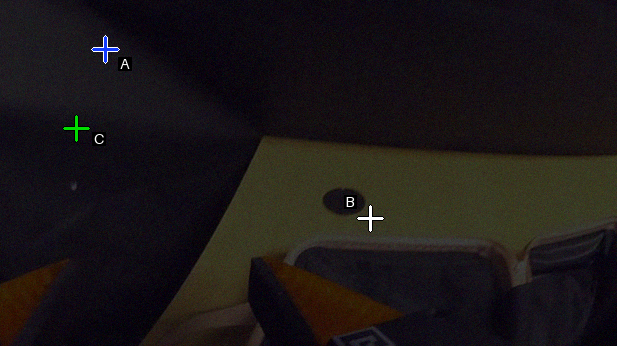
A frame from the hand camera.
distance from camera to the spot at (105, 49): 31 cm.
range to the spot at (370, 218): 43 cm.
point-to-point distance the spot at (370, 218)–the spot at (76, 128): 38 cm.
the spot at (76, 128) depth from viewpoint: 32 cm.
